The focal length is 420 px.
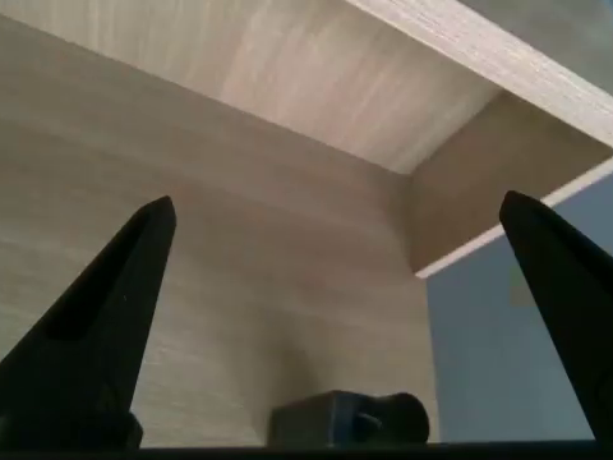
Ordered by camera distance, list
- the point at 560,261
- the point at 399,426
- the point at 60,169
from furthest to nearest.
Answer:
the point at 60,169
the point at 399,426
the point at 560,261

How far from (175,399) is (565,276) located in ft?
0.927

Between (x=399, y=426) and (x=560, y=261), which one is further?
(x=399, y=426)

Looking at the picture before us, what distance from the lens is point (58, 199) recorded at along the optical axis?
0.319 meters

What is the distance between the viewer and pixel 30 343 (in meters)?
0.069

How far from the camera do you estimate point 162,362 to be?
306 millimetres

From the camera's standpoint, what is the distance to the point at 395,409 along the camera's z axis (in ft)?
0.822

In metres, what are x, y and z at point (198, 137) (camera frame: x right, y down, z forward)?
(-0.109, -0.093, 0.410)

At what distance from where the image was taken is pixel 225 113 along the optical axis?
43.9cm

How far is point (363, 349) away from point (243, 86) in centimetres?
28.6

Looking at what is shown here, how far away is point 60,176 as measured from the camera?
32.8 cm

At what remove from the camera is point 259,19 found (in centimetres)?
34.3

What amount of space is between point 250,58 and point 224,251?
0.180 m

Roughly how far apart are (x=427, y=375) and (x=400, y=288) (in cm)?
9.5

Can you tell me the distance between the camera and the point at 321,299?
40.0 centimetres

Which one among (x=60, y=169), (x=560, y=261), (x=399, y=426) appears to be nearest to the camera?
(x=560, y=261)

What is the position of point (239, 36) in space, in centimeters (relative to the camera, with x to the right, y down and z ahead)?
(-6.0, -17.0, 35.9)

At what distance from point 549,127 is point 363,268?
0.711 feet

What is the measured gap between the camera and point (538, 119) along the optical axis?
35.9 cm

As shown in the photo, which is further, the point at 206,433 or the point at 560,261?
the point at 206,433

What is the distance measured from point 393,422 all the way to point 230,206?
0.785ft

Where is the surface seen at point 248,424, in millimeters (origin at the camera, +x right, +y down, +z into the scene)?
(-46, 151, 318)
